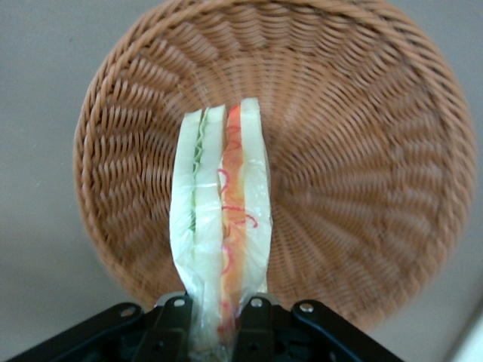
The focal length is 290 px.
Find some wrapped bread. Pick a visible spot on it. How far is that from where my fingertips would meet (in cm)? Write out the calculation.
Where the fingertips would meet: pixel (221, 278), depth ≈ 16.3 cm
Wrapped bread: pixel (217, 308), depth ≈ 11.7 cm
Ahead = object depth - fingertip depth = 11.7 - 16.3 = -4.6 cm
Right of the fingertips ≈ 0.2 cm
Down from the fingertips ≈ -0.3 cm
Total distance = sqrt(ahead^2 + right^2 + down^2) = sqrt((-4.6)^2 + 0.2^2 + (-0.3)^2) = 4.6 cm
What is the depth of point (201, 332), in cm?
11.5
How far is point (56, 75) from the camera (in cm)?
25.3
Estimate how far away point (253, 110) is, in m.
0.160
